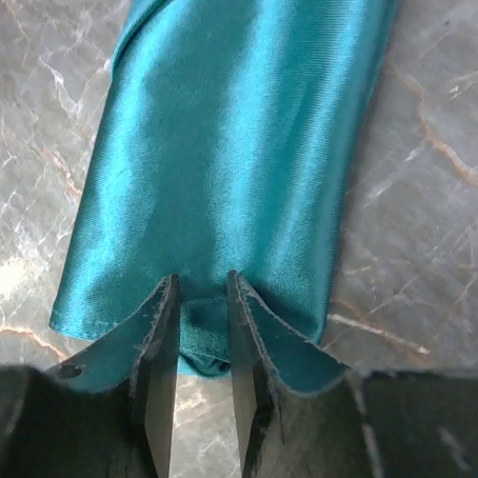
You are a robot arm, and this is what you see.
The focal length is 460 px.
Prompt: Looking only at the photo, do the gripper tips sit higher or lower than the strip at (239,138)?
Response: Lower

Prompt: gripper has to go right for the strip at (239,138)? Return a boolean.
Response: True

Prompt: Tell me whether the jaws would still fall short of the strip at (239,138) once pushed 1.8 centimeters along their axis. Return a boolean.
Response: True

